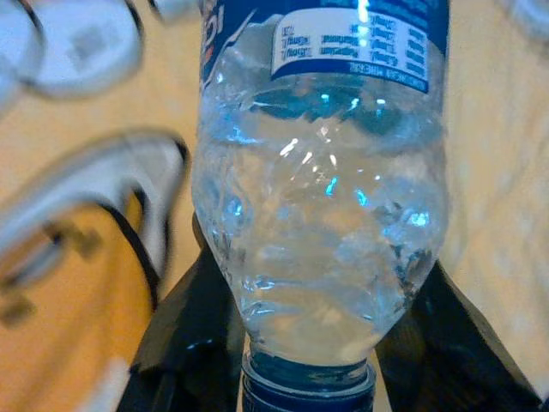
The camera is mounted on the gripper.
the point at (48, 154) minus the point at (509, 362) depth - 14.3 cm
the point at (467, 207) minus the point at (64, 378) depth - 4.9 cm
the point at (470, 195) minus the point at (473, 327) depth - 13.1 cm
